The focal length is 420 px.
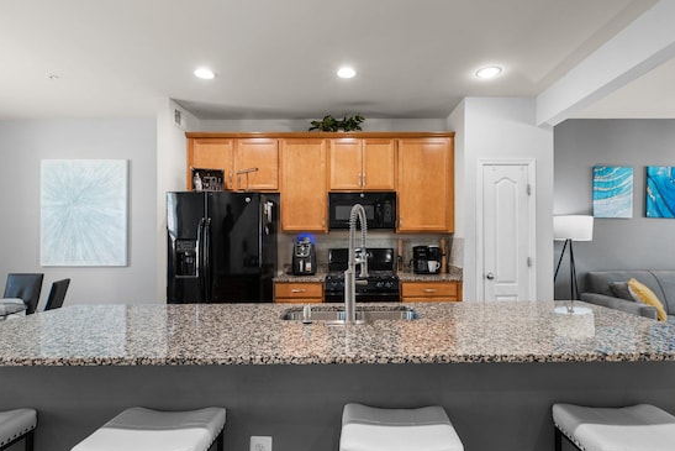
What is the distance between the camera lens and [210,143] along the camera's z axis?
4.24m

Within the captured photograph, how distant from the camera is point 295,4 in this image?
2326 mm

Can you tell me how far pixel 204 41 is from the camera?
2.76 m

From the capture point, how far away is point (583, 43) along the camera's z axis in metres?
2.74

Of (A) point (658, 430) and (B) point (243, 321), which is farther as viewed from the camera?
(B) point (243, 321)

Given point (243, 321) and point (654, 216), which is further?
point (654, 216)

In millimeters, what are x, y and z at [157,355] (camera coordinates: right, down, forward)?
(-559, 403, 1327)

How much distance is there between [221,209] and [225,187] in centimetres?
57

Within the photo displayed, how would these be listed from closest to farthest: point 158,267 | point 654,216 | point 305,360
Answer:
point 305,360, point 158,267, point 654,216

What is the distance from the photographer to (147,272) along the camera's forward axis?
4.50 metres

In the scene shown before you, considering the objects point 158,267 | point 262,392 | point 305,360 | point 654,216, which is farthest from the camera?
point 654,216

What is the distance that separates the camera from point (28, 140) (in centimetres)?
463

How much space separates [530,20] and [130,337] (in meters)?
2.63

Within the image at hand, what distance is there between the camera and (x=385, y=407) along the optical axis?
1.60 metres

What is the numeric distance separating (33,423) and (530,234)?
363cm

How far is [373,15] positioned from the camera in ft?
7.98

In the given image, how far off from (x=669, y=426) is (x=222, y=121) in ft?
14.3

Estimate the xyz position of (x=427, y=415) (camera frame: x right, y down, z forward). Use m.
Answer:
(0.31, 0.66, 1.45)

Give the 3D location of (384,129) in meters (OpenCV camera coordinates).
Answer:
(0.50, -1.02, 4.50)

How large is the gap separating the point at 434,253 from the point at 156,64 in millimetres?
2891

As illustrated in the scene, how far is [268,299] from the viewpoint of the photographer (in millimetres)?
3821

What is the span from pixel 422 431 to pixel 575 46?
268 centimetres

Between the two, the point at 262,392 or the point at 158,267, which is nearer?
the point at 262,392
